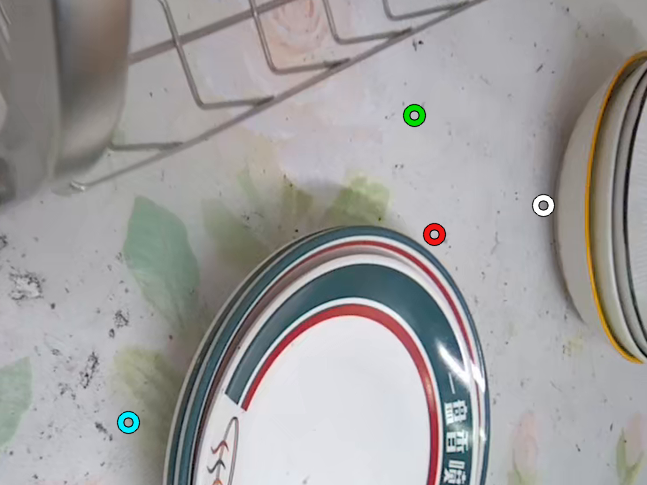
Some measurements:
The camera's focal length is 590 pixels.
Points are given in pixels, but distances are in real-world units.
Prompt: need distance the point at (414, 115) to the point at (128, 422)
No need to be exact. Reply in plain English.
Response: 9 inches

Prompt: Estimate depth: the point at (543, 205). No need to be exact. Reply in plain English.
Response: Around 18 inches.

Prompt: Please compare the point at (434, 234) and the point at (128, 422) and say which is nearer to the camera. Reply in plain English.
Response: It looks like the point at (128, 422) is nearer.

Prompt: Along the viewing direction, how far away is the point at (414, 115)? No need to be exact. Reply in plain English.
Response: Around 14 inches.

